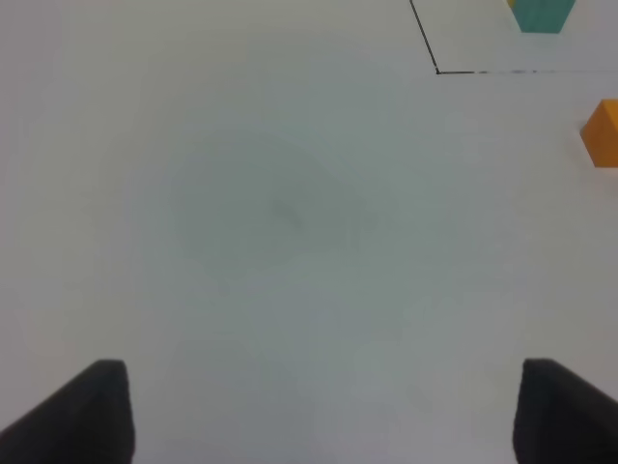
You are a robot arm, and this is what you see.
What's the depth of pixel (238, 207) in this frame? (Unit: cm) 43.1cm.
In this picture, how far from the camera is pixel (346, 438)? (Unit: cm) It's about 34.3cm away.
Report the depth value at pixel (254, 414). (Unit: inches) Maybe 13.6in.
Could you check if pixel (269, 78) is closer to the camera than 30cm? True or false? false
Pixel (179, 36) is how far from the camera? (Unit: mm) 534mm.
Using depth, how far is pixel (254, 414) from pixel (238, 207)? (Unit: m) That's roughly 0.153m.
